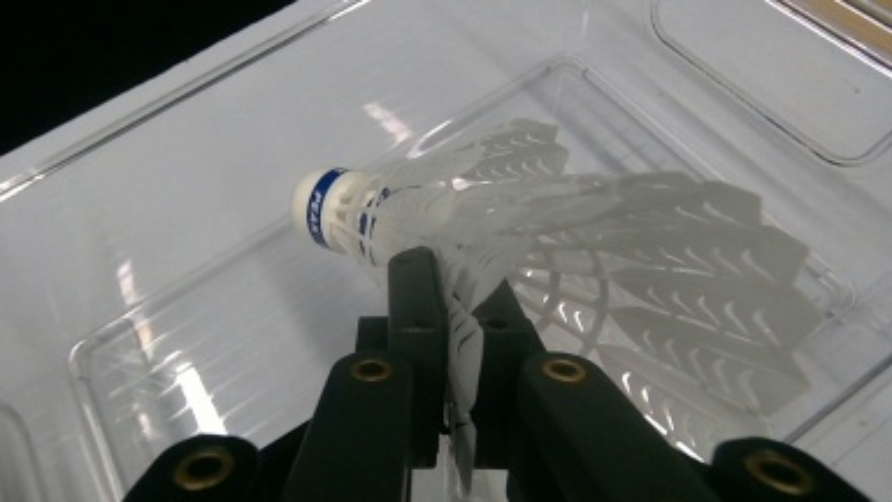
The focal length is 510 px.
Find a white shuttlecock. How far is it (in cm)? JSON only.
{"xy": [639, 259], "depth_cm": 14.2}
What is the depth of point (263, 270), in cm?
20.6
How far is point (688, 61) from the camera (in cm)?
22.5
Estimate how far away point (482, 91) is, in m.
0.231
